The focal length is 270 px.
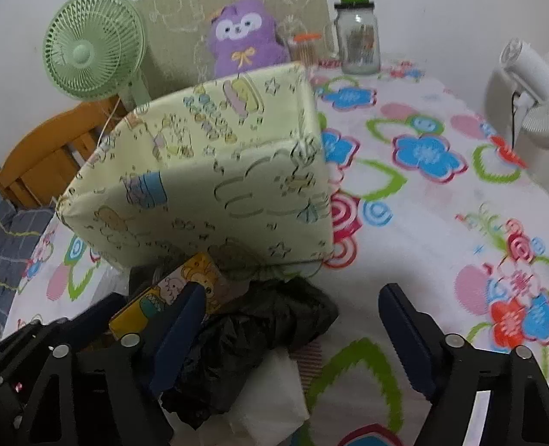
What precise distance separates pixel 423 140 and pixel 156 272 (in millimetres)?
285

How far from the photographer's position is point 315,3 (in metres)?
0.411

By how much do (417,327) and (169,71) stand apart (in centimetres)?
68.0

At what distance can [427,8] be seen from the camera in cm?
37.4

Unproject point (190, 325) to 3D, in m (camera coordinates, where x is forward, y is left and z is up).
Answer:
(0.098, 0.034, -0.041)

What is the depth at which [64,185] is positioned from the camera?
0.757 metres

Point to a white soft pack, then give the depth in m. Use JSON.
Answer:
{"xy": [268, 399], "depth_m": 0.104}

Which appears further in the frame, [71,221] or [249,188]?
[71,221]

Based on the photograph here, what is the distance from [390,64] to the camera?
429 millimetres

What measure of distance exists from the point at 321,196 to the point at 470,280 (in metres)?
0.122

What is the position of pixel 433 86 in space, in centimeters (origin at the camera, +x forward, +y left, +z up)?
(33.5, -25.7, 22.3)

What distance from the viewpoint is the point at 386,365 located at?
12.8 cm

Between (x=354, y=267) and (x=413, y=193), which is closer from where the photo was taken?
(x=354, y=267)

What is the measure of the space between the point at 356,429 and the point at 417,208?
169mm

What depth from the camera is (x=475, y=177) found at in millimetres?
197

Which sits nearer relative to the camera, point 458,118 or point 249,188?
point 249,188

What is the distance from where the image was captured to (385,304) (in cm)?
10.1

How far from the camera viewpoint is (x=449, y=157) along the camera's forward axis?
0.222 m
